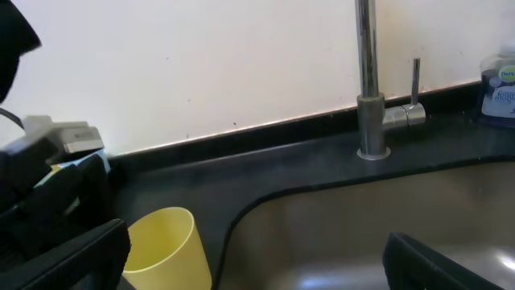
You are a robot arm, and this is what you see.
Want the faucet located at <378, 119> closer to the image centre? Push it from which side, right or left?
Right.

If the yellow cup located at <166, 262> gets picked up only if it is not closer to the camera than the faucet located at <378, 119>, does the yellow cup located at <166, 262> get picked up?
No.

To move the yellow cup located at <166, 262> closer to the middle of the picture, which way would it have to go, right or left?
Right.

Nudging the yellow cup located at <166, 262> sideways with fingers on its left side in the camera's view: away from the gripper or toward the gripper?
Toward the gripper.

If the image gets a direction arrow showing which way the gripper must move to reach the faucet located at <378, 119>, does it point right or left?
Right.

